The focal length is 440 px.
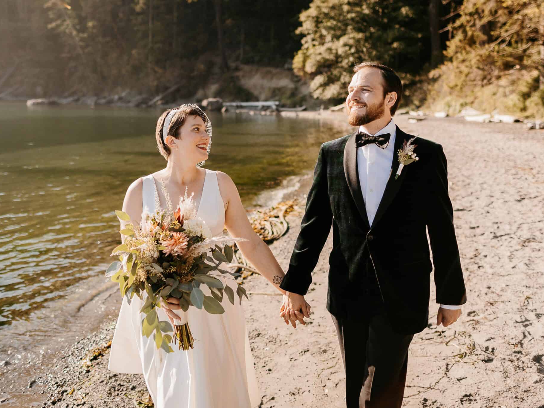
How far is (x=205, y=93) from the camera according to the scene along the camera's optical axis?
49.8 meters

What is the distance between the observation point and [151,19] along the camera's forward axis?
174 ft

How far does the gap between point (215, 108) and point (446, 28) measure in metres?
22.3

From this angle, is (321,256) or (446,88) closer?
(321,256)

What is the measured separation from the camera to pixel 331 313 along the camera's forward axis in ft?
8.28

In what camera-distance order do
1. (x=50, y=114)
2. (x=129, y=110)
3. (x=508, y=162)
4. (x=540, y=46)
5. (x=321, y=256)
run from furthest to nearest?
(x=129, y=110) > (x=50, y=114) > (x=540, y=46) > (x=508, y=162) > (x=321, y=256)

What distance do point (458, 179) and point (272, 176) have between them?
568cm

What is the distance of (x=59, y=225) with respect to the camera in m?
9.21

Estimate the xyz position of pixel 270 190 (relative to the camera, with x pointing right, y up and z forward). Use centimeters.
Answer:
(-4, 36, 1195)

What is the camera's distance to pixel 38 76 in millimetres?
65966

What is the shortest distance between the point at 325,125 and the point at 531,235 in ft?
69.7

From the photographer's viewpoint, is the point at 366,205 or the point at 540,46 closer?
the point at 366,205

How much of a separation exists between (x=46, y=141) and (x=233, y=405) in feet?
73.9

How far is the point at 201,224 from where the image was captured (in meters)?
2.39

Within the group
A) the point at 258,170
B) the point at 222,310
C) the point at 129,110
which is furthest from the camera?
the point at 129,110

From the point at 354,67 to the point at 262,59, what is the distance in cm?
4725

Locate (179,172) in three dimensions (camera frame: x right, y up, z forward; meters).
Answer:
(-0.61, 0.21, 2.91)

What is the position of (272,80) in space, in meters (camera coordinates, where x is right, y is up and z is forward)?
(0.07, 12.45, 44.80)

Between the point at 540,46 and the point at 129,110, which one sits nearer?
the point at 540,46

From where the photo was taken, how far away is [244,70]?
48.0m

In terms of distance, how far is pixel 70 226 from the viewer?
912 cm

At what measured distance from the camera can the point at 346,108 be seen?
101 inches

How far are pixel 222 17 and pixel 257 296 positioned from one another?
50.8m
